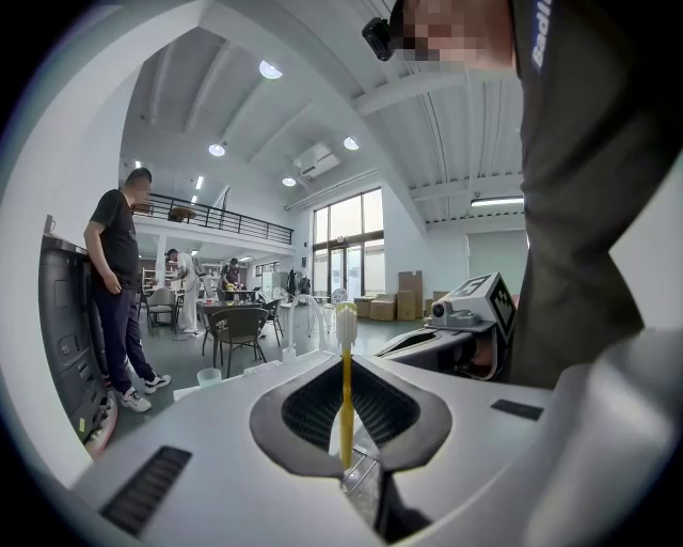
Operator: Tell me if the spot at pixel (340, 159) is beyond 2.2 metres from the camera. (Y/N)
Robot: Y.
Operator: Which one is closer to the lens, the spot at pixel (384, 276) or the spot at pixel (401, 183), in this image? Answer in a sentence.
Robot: The nearer to the camera, of the spot at pixel (384, 276) and the spot at pixel (401, 183), is the spot at pixel (401, 183).
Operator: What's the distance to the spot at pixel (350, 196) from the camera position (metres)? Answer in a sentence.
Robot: The spot at pixel (350, 196) lies at roughly 5.89 metres from the camera.
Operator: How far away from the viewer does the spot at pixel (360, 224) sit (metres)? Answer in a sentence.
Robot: The distance between the camera and the spot at pixel (360, 224) comes out to 5.69 metres.
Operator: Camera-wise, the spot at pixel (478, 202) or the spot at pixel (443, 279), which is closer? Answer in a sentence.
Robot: Checking the spot at pixel (478, 202) against the spot at pixel (443, 279), the one with less depth is the spot at pixel (478, 202).
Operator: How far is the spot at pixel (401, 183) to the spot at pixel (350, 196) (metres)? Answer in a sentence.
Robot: From the spot at pixel (401, 183) to the spot at pixel (350, 196) it is 4.21 metres.
